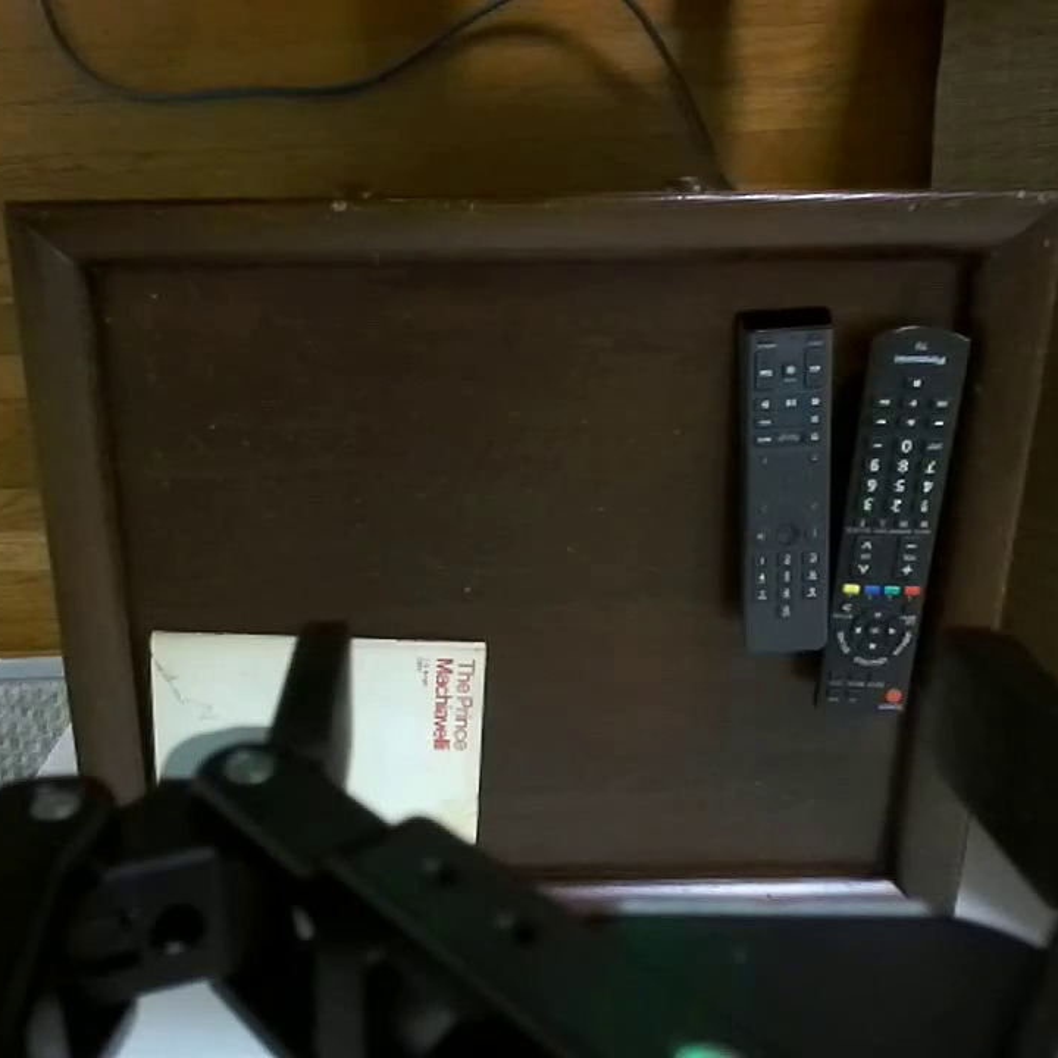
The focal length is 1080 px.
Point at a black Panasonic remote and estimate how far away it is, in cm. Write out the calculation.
Position in the image: (898, 515)
Edge pixels: (862, 704), (924, 327)
Size in pixels = √((924 − 862)² + (704 − 327)²) = 382 px
Physical size ≈ 20.4 cm
Distance = focal length × physical size ÷ size in pixels = 1080 × 20.4 ÷ 382 = 57.7 cm
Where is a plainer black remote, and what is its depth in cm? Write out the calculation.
Position in the image: (786, 478)
Edge pixels: (784, 310), (784, 653)
Size in pixels = 653 − 310 = 343 px
Physical size ≈ 18.1 cm
Distance = focal length × physical size ÷ size in pixels = 1080 × 18.1 ÷ 343 = 57.0 cm
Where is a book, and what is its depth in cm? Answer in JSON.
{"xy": [406, 719], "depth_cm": 62.2}
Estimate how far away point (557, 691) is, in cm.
62.0
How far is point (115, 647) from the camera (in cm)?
59.2
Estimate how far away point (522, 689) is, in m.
0.620
